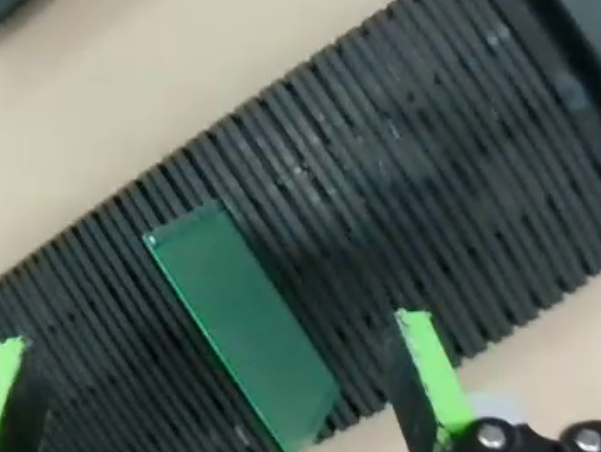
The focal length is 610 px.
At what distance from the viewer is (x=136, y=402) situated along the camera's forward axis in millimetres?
334

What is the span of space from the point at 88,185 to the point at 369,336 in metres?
0.181

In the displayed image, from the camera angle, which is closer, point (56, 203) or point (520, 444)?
point (520, 444)

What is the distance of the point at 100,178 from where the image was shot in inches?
13.46

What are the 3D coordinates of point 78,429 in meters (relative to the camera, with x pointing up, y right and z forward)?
(-0.125, -0.131, 0.342)

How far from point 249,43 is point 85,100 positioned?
0.103 meters

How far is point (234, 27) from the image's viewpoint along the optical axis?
325mm

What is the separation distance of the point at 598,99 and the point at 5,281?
1.124 feet

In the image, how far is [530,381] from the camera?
0.334 metres

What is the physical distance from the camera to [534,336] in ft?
1.085

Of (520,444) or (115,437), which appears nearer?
(520,444)

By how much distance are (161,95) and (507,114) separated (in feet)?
0.616

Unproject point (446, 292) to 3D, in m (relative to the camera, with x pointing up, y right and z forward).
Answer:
(-0.035, 0.076, 0.312)

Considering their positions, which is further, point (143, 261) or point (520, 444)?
point (143, 261)

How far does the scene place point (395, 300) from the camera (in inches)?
12.40

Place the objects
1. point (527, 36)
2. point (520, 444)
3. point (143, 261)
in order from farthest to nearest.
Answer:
1. point (143, 261)
2. point (527, 36)
3. point (520, 444)

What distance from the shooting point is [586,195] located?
11.73 inches

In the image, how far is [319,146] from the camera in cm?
30.8

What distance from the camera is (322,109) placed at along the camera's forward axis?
1.007 feet

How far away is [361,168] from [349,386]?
11.6 cm

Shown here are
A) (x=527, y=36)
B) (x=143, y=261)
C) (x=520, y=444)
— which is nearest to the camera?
(x=520, y=444)

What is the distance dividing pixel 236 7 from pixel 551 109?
0.584 feet

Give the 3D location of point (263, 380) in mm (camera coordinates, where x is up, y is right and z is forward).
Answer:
(-68, -16, 263)
